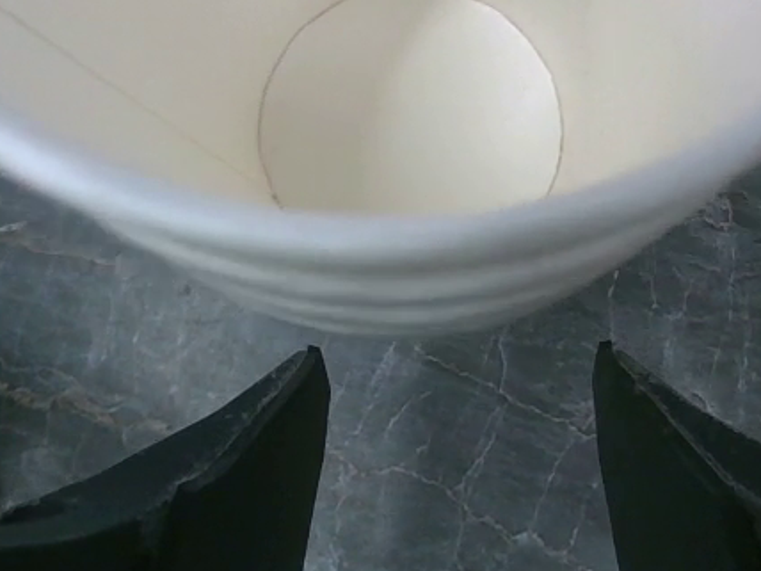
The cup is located 7.5cm from the end effector's fingertips.
